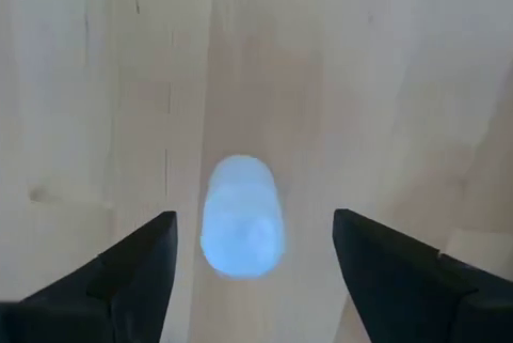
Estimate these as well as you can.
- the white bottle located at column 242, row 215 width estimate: 3cm
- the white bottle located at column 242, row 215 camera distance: 13cm
